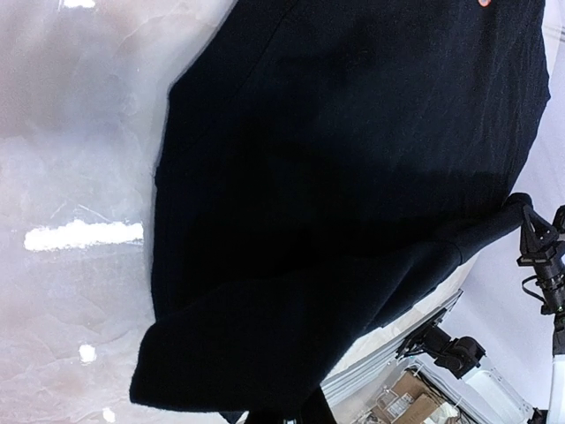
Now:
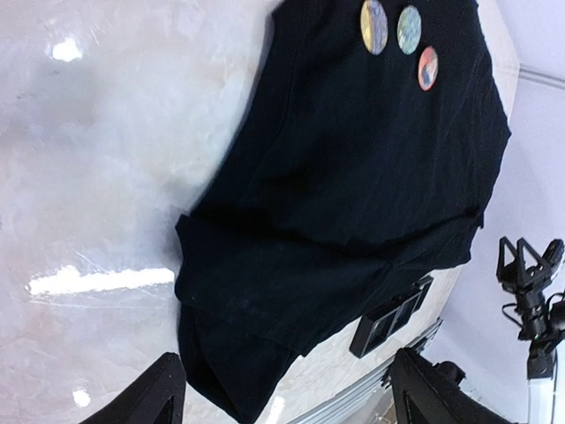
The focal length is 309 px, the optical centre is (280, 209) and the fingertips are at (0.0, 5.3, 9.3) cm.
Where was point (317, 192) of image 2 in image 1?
[360, 85]
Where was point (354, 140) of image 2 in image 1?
[407, 31]
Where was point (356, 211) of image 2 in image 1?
[404, 130]
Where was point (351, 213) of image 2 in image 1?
[398, 131]
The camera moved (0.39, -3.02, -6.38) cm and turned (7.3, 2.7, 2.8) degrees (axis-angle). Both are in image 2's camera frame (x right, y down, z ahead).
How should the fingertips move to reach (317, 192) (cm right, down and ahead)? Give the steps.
Match in image 1: (360, 85)
Lens distortion: too large to triangulate
Depth ≈ 20.4 cm
Right of the camera = (x − centre x) × depth ÷ focal length = (317 − 280) × 20.4 ÷ 309 = 2.4 cm
Down from the camera = (y − centre y) × depth ÷ focal length = (192 − 209) × 20.4 ÷ 309 = -1.1 cm
From the fingertips = (right, down, depth) − fingertips = (2.4, -1.1, 20.4) − (0.0, 5.3, 9.3) = (2.4, -6.4, 11.1) cm
Between the fingers? no
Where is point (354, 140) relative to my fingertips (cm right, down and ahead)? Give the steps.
Match in image 1: (407, 31)
Lens distortion: too large to triangulate
Depth ≈ 21.5 cm
Right of the camera ≈ 5.3 cm
Down from the camera ≈ -4.9 cm
From the fingertips = (right, down, depth) − fingertips = (5.3, -4.9, 21.5) − (0.0, 5.3, 9.3) = (5.3, -10.2, 12.2) cm
Between the fingers? no
